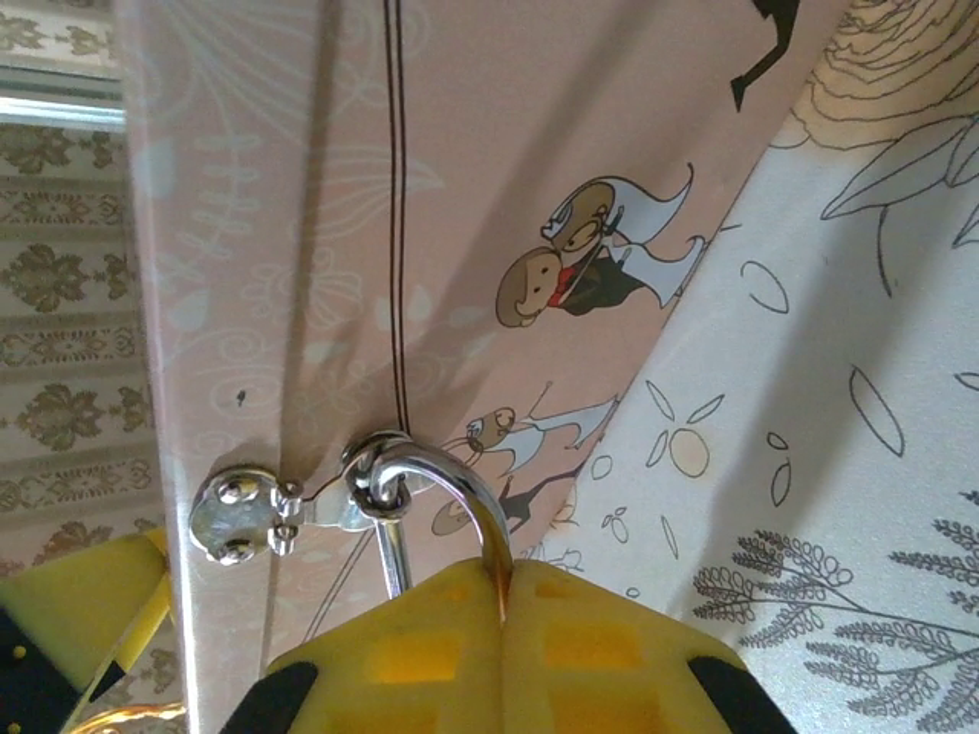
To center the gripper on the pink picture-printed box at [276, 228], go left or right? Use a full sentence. Aligning the TCP with the pink picture-printed box at [276, 228] requires a shift to the left.
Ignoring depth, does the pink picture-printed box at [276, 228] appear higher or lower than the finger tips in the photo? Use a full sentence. The pink picture-printed box at [276, 228] is higher in the photo.
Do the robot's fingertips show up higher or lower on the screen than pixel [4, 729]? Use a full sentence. In the photo, the robot's fingertips appear higher than pixel [4, 729].
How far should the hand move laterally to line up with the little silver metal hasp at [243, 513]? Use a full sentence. For the fingers to line up with the little silver metal hasp at [243, 513], the hand should shift 3.7 centimetres to the left.
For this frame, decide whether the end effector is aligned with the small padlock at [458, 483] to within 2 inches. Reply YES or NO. YES
